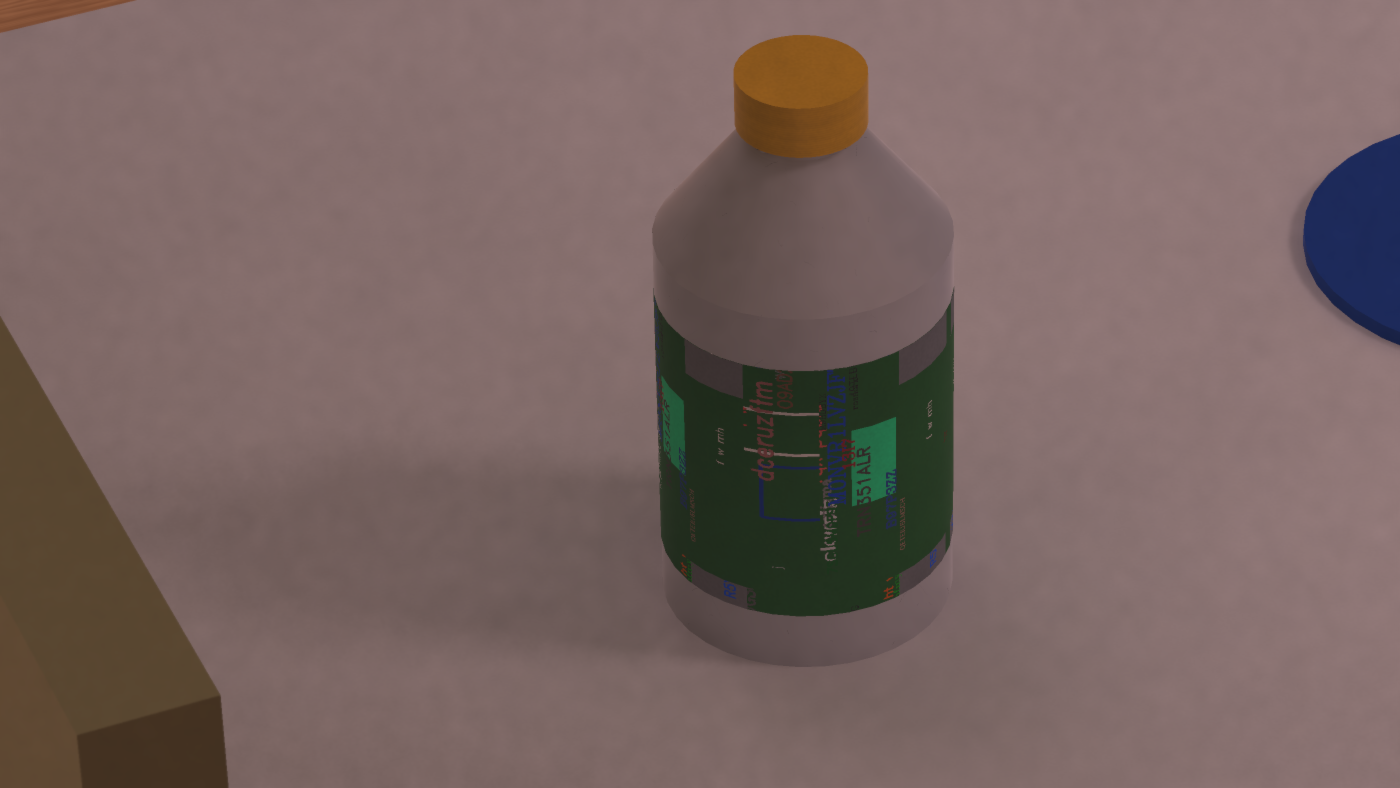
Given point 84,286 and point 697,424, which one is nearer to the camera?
point 697,424

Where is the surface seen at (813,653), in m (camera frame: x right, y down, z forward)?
(0.026, 0.060, 1.388)

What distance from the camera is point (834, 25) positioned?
1.611 metres

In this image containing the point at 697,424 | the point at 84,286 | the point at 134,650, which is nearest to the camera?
the point at 134,650

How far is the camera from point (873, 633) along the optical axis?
4.556 ft

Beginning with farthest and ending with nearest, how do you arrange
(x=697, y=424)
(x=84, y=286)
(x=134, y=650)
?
1. (x=84, y=286)
2. (x=697, y=424)
3. (x=134, y=650)

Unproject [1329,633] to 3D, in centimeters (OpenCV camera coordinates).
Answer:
(14.6, 5.6, 139.6)

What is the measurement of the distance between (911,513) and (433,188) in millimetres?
227

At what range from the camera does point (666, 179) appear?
1.553 metres

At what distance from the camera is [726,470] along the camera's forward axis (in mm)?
1363

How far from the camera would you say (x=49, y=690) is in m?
0.798

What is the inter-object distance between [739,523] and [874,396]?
47 millimetres

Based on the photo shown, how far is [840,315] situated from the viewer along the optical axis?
1333mm

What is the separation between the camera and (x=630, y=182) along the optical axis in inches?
61.13

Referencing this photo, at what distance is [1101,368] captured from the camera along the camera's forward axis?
4.864ft

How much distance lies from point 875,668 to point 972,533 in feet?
0.184

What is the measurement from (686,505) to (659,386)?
2.8 centimetres

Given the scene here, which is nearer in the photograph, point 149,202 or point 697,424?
point 697,424

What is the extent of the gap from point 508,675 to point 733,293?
115 mm

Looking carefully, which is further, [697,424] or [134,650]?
[697,424]

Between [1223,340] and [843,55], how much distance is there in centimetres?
19.1

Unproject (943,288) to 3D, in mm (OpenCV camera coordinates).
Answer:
(55, -24, 1352)

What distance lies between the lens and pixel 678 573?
4.583 ft
